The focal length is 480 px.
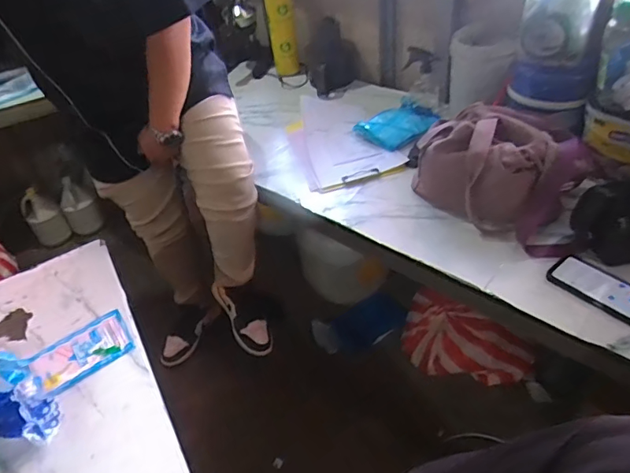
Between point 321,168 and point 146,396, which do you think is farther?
point 321,168

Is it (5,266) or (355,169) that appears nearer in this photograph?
(355,169)

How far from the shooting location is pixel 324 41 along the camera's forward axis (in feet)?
5.30

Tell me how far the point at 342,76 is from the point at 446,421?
1.16m

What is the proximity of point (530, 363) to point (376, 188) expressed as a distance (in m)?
0.76

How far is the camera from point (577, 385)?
54.38 inches

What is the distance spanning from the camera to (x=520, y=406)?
147.3 centimetres

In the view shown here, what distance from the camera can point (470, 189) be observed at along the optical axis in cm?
101.0

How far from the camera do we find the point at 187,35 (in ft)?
3.28

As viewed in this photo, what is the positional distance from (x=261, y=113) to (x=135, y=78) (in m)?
0.65

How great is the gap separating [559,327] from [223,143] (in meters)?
0.81

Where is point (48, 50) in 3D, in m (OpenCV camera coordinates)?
(-0.567, -0.396, 1.011)

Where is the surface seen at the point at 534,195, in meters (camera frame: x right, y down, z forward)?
(0.466, -0.086, 1.010)

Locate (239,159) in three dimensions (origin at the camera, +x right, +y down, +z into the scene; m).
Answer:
(-0.182, -0.185, 1.148)

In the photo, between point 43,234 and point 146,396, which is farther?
point 43,234

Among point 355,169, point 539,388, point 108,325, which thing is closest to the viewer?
point 108,325

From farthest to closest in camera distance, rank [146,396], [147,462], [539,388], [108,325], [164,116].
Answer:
[539,388]
[164,116]
[108,325]
[146,396]
[147,462]

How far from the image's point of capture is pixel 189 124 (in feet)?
3.67

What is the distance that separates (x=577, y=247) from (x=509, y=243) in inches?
7.04

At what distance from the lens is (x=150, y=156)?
46.20 inches

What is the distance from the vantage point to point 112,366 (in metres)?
0.83

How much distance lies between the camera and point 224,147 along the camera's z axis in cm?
114.2

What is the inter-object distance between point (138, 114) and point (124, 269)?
4.438 ft
